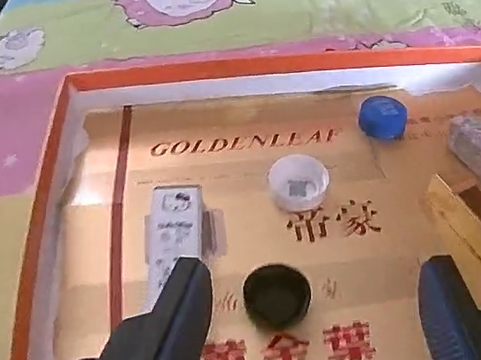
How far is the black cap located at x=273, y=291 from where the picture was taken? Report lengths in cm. 22.9 cm
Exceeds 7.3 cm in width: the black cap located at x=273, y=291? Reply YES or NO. NO
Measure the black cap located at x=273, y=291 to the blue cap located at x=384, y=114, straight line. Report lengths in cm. 13.7 cm
